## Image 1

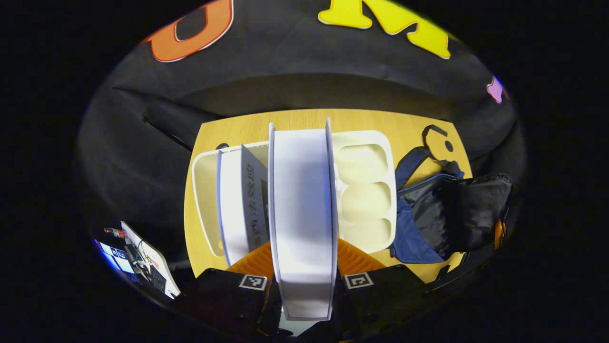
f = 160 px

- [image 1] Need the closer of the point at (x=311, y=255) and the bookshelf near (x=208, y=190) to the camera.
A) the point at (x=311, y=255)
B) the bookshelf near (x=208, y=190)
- A
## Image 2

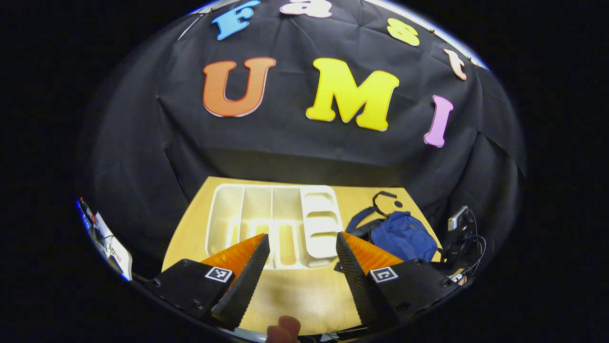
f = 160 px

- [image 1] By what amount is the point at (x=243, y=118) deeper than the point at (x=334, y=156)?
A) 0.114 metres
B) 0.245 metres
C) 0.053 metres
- B
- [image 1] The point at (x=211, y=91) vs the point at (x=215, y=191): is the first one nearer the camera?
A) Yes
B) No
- B
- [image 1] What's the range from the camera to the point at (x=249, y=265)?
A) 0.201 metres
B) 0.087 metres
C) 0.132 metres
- B
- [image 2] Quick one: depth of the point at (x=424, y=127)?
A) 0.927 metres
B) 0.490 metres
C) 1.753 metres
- B
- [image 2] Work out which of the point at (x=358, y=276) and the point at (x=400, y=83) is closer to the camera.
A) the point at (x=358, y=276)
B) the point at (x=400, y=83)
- A
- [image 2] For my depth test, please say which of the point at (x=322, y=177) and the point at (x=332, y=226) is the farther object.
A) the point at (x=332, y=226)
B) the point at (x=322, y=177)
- B
